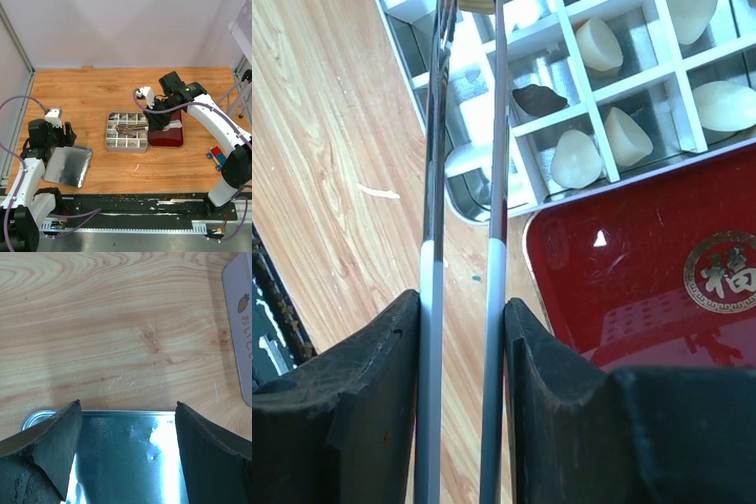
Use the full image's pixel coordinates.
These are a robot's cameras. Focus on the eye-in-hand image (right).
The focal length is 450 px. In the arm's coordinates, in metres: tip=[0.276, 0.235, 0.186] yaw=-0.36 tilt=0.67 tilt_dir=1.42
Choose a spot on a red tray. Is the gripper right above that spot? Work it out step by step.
Red tray: pixel (733, 264)
Spot straight below the gripper: (462, 303)
Error right in the picture ~ 0.141 m
Error up in the picture ~ -0.024 m (measured in the arm's xy plane; from this camera angle, the point appears above the landing spot)
Picture right, in the arm's axes = (cos(yaw), sin(yaw)) = (cos(-0.36), sin(-0.36)) = (0.936, -0.352)
Picture up, in the arm's axes = (-sin(yaw), cos(yaw)) = (0.352, 0.936)
Move = error right * picture right + error up * picture up = 0.141 * (0.936, -0.352) + (-0.024) * (0.352, 0.936) = (0.124, -0.072) m
Goal = tip + move = (0.276, 0.235) + (0.124, -0.072) = (0.400, 0.163) m
Length of the move = sqrt(0.124**2 + (-0.072)**2) = 0.143 m
Lined up (within 0.02 m)? 0.143 >= 0.02, so no
